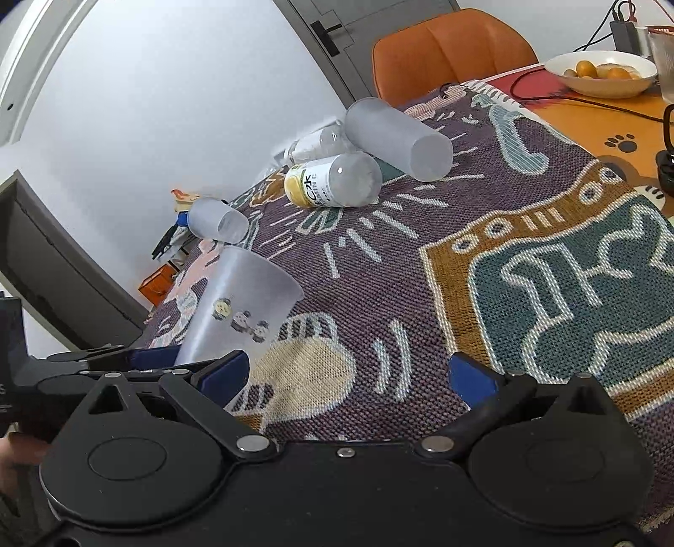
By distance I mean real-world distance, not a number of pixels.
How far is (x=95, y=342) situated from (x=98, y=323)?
0.294 m

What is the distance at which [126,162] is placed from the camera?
1.751m

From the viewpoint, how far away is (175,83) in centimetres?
145.0

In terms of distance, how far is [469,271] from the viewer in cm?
21.1

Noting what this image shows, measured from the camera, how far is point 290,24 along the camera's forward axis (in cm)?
128.3

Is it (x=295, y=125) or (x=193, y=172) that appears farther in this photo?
(x=193, y=172)

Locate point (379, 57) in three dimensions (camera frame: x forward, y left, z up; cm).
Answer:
(69.7, -9.1, 60.1)

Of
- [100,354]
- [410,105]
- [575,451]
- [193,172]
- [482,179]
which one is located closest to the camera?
[575,451]

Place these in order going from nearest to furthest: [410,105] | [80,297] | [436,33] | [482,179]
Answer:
[482,179] < [410,105] < [436,33] < [80,297]

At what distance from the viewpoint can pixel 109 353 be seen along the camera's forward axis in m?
0.204

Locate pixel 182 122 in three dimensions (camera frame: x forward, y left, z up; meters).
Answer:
(1.631, 1.043, 0.996)

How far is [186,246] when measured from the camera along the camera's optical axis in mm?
2157

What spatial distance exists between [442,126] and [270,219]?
0.990 ft

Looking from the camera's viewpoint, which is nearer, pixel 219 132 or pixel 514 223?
pixel 514 223

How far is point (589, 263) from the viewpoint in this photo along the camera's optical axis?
157 millimetres

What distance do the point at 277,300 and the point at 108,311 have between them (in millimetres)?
3108

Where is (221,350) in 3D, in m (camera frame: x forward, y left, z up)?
(0.222, 0.095, -0.054)

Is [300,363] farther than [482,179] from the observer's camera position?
No

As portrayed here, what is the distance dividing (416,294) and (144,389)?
0.612 feet

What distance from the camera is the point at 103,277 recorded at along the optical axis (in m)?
2.209

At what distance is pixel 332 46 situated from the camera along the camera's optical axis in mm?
1377

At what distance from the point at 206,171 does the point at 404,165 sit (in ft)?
6.382

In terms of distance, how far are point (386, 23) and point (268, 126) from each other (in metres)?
0.937
